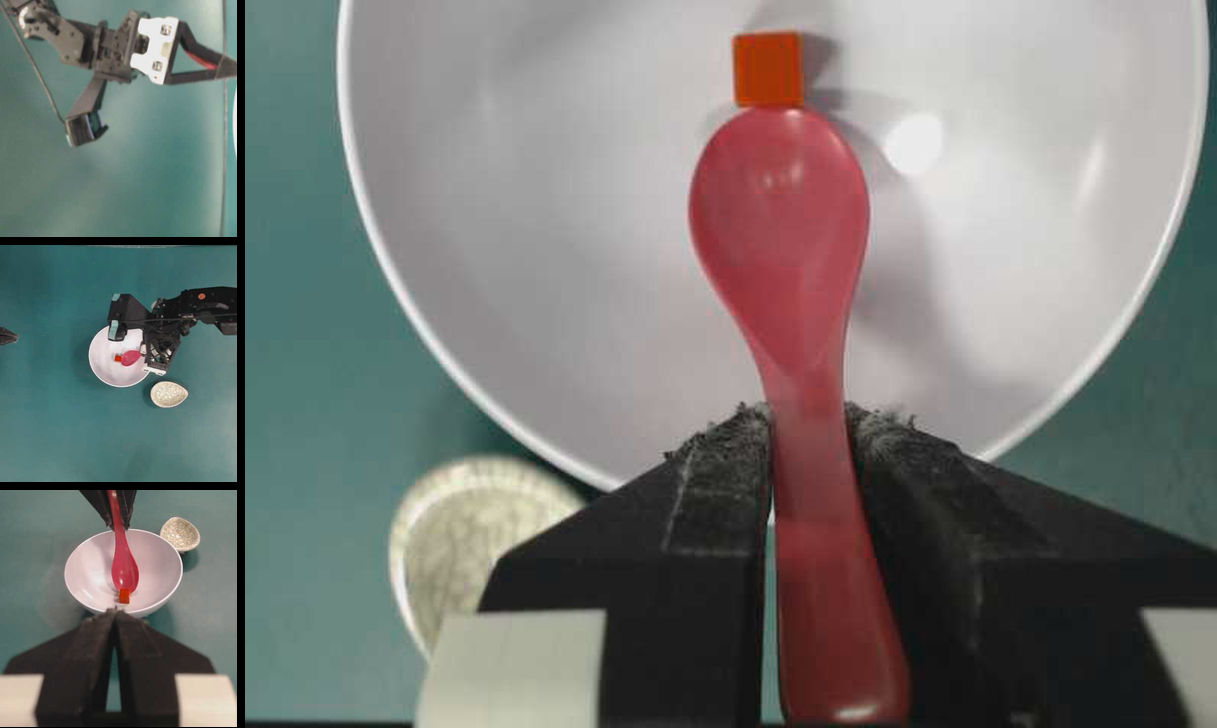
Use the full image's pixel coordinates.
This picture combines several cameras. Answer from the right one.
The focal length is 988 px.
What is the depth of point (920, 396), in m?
0.203
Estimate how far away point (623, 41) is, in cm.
22.3
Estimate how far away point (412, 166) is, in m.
0.196
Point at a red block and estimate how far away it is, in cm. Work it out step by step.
Location: (769, 69)
Endpoints: (732, 71), (803, 71)
Apparent span = 803 - 732 = 71 px
Real span ≈ 1.5 cm
Depth = focal length · real span / apparent span = 988 · 1.5 / 71 = 20.9 cm
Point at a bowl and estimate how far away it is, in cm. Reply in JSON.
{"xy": [521, 228], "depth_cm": 21.7}
